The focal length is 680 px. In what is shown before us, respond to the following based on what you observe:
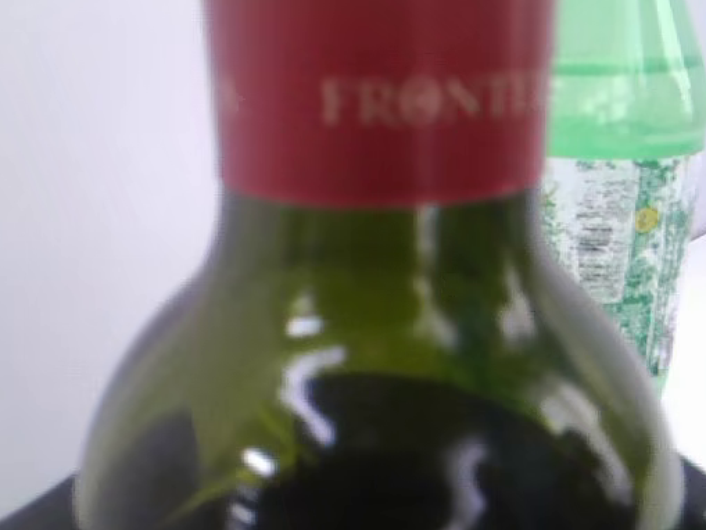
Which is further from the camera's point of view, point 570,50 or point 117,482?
point 570,50

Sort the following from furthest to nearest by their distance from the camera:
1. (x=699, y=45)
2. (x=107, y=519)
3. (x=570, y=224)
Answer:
1. (x=699, y=45)
2. (x=570, y=224)
3. (x=107, y=519)

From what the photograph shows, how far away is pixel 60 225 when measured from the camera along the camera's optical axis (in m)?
0.230

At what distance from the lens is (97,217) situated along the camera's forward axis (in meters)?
0.237

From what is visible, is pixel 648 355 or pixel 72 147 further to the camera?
pixel 72 147

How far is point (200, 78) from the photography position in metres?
0.247

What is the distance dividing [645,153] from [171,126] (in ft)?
0.531

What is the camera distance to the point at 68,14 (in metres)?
0.212

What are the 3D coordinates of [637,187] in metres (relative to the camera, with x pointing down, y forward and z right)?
(-0.017, 0.151, 0.063)

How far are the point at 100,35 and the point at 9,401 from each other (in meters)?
0.126

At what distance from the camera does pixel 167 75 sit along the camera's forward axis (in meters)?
0.238

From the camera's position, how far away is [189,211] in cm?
26.0

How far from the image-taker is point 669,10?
0.404m

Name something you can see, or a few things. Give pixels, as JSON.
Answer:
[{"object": "bottle", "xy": [369, 81]}]

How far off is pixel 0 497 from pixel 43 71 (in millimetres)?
145

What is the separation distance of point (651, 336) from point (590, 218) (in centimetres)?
3.6

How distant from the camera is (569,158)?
5.95 inches

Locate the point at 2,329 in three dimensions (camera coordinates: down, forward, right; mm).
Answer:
(21, 228, -115)
